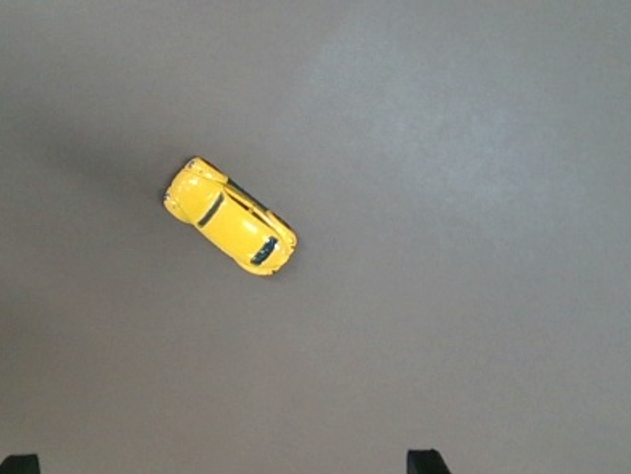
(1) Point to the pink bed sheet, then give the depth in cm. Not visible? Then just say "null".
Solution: null
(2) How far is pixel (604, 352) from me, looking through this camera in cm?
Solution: 50.5 cm
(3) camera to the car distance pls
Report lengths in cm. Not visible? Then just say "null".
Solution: 43.9 cm
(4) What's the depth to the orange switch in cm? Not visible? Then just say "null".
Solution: null
